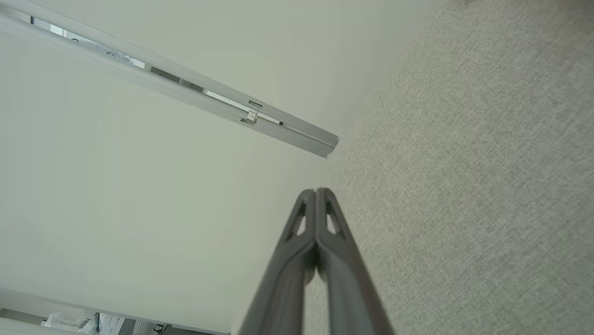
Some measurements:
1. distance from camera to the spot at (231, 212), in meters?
About 0.935 meters.
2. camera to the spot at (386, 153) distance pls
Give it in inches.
About 11.4 inches.
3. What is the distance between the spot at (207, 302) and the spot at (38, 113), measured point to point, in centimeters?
About 85.2 centimeters.
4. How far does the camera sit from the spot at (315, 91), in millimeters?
About 744 millimeters.
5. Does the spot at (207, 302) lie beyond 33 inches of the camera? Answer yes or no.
Yes.
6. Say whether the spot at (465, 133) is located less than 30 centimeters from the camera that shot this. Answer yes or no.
Yes.
